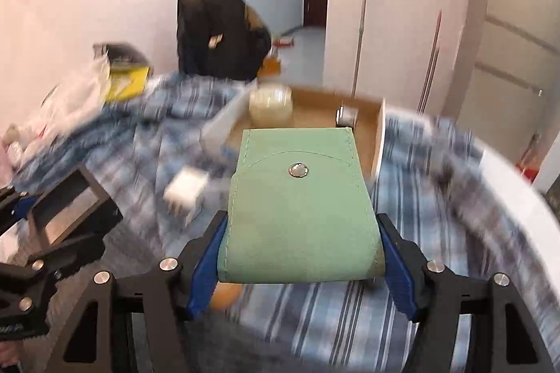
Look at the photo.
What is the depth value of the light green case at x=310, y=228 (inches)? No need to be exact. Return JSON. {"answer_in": 4}
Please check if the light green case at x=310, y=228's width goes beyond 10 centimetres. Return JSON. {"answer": false}
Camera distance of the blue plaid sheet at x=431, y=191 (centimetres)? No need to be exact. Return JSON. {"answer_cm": 30}
